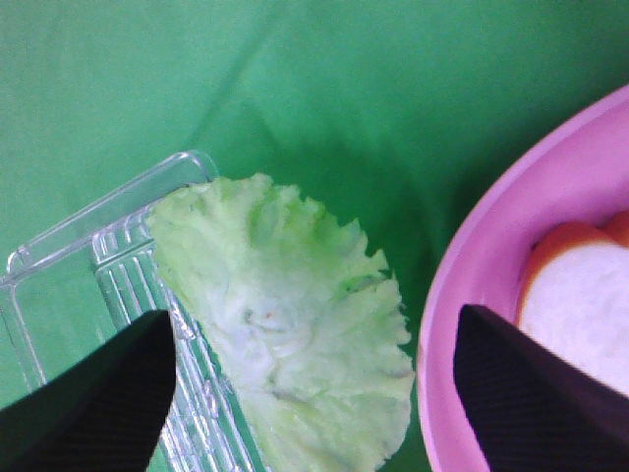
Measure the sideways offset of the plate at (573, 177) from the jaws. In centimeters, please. right by 8.0
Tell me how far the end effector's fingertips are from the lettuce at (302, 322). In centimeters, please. 3.5
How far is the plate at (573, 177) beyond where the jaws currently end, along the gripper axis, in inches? 1.6
